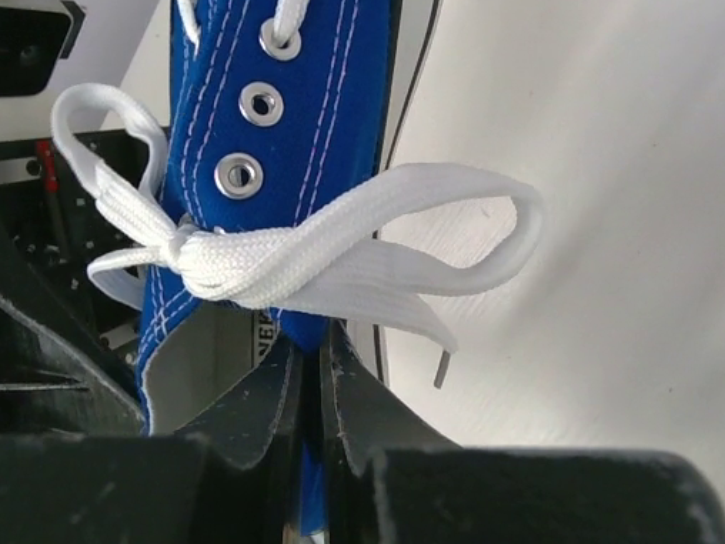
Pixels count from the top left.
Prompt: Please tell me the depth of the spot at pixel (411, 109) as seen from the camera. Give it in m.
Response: 0.411 metres

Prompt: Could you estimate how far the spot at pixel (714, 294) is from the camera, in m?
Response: 0.279 metres

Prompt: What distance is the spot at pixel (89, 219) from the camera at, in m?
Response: 0.216 metres

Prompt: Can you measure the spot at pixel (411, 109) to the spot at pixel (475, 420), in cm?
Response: 22.2 centimetres

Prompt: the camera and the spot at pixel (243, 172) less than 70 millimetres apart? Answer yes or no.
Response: no

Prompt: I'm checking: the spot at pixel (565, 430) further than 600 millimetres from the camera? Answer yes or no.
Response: no

